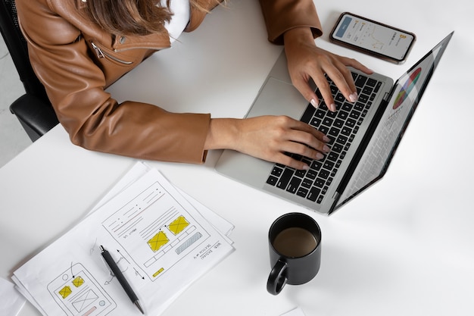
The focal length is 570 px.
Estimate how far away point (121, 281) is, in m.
0.969
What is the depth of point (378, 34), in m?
1.207
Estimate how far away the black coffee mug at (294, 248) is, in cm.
92.4
